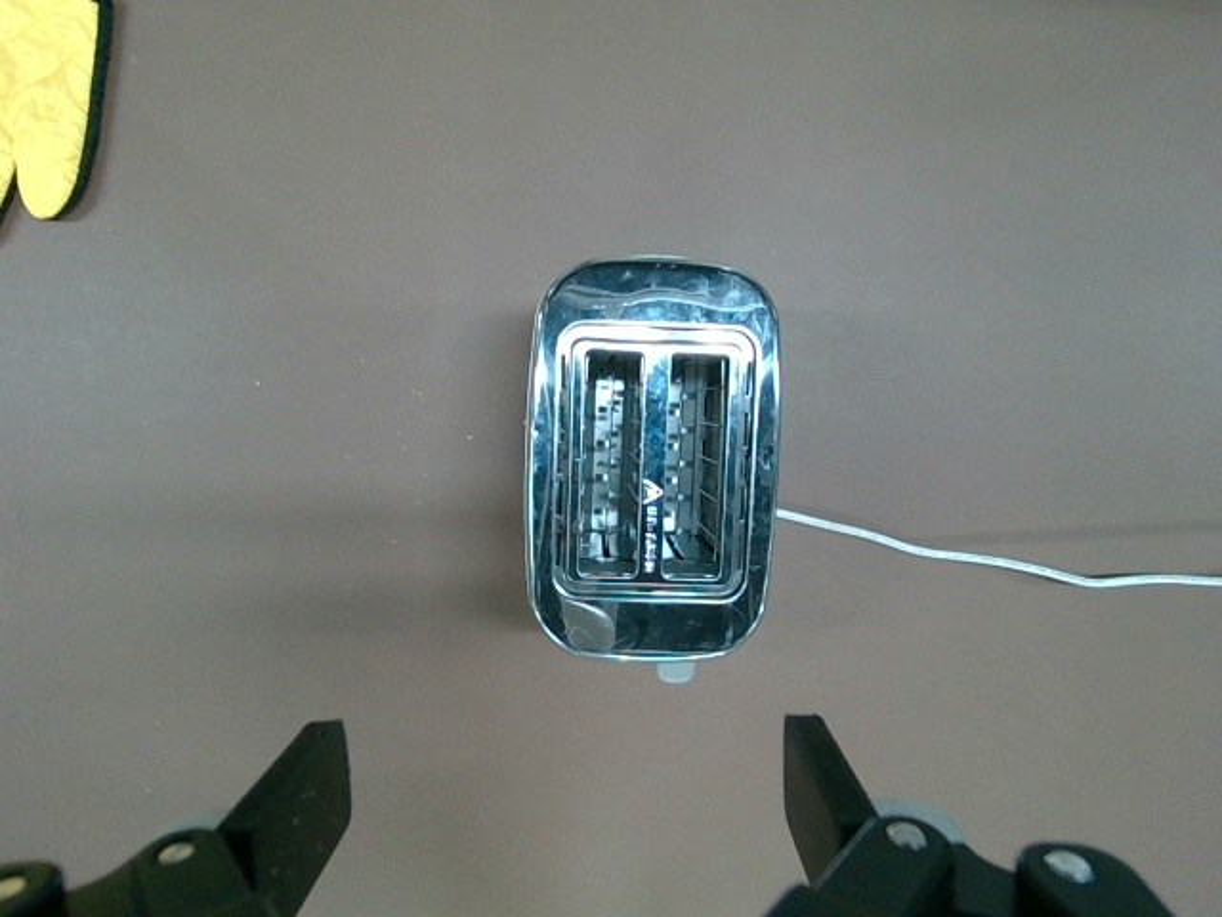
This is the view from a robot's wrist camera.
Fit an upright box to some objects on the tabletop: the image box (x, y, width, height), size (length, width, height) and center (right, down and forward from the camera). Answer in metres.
- silver toaster: [525, 258, 254, 405]; [0.244, 0.151, 0.182]; [0.022, -0.003, 0.538] m

